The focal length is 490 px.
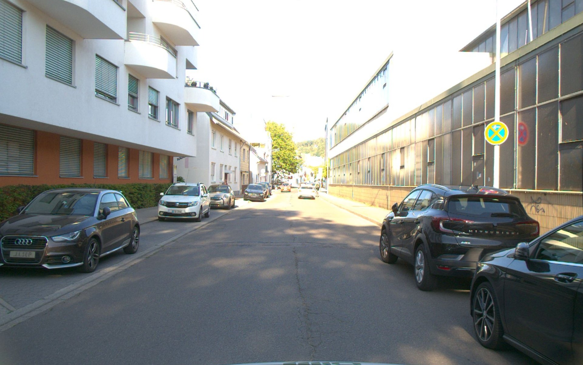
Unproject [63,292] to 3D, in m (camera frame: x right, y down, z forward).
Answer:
(-3.45, 1.59, 7.27)

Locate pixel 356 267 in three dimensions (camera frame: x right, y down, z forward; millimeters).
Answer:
(1137, 1593, 9290)

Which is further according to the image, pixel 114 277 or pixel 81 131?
pixel 81 131

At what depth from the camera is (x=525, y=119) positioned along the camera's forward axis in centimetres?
1293

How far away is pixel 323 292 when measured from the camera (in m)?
6.99

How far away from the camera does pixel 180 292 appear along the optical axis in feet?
23.1

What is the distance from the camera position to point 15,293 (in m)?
7.22

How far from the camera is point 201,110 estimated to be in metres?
34.8

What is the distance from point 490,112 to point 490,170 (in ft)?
5.40

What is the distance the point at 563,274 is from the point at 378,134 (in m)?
28.6

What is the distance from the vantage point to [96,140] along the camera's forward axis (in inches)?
840

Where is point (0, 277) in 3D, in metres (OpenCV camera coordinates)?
(-4.99, 1.58, 8.28)

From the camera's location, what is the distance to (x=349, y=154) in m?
45.7

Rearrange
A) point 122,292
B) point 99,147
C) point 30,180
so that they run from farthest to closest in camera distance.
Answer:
point 99,147 → point 30,180 → point 122,292

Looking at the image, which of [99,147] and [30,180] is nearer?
[30,180]

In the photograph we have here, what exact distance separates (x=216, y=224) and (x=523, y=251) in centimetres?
1593

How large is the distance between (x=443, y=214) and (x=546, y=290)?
3457 mm

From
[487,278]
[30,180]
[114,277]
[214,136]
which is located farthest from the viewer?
[214,136]

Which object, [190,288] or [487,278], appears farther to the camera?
[190,288]

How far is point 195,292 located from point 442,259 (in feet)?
11.7

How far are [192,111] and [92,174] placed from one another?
12.9m

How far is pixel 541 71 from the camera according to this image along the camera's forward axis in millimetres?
11675

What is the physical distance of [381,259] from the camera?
408 inches
